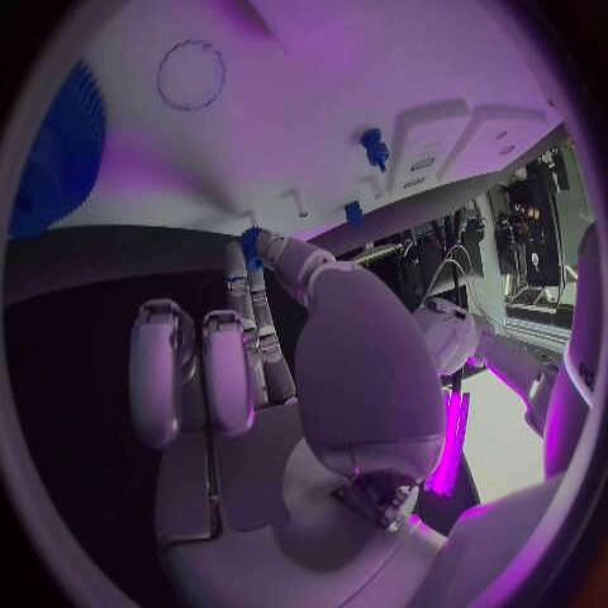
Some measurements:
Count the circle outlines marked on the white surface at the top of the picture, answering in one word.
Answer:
One
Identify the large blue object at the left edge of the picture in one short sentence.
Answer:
It is a large blue gear with teeth around its rim.
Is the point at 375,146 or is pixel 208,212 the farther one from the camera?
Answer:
pixel 208,212
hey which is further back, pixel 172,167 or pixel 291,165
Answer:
pixel 291,165
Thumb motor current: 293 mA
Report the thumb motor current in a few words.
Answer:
293 mA
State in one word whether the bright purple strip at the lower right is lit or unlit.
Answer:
Lit
